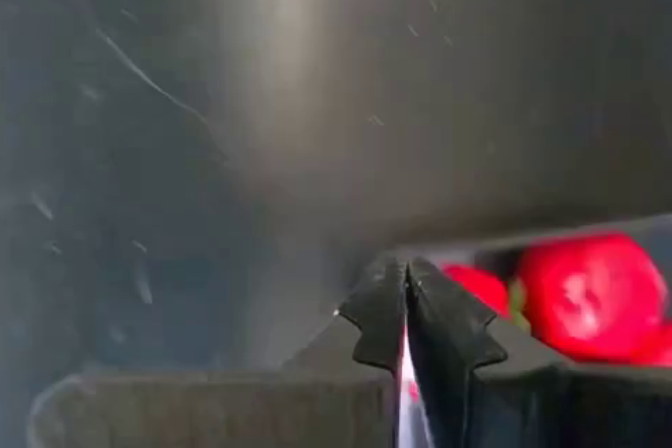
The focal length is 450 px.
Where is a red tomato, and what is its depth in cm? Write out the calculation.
Pixel: (590, 276)
Opposite edges: (525, 307), (666, 289)
Apparent size = sqrt((666 - 525)^2 + (307 - 289)^2) = 142 px
Physical size: about 7.2 cm
Depth = focal length * physical size / apparent size = 450 * 7.2 / 142 = 22.8 cm
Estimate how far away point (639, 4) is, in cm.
28.5
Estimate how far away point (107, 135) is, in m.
0.216
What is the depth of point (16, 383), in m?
0.208
